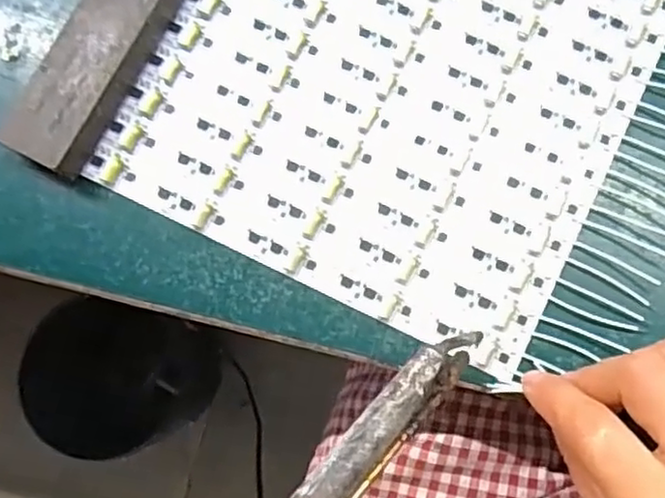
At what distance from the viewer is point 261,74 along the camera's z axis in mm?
322

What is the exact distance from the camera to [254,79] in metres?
0.323

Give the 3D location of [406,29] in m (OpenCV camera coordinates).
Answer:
(0.035, -0.103, 0.314)

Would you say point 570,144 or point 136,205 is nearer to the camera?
point 570,144

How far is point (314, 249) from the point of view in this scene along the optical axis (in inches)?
12.01

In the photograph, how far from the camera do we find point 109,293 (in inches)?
12.64

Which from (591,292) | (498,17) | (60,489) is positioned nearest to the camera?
(591,292)

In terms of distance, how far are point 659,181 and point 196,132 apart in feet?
0.691

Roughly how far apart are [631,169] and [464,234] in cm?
8.1

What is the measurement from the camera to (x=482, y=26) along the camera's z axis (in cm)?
30.8

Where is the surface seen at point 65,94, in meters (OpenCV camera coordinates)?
(-0.115, -0.068, 0.319)

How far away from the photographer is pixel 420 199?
0.980ft

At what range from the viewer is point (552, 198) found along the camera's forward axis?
0.946ft

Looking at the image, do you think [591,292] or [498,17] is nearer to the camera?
[591,292]

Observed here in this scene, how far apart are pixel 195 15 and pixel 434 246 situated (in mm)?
158

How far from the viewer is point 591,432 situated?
0.716 ft

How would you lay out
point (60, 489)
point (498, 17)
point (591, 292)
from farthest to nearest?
point (60, 489)
point (498, 17)
point (591, 292)

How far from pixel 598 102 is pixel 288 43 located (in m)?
0.146

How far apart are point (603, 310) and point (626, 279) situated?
17mm

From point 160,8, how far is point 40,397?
0.739m

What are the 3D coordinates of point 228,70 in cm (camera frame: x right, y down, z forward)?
(-4.7, -8.4, 32.6)

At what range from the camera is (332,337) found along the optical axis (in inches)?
11.76

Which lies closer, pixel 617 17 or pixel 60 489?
pixel 617 17
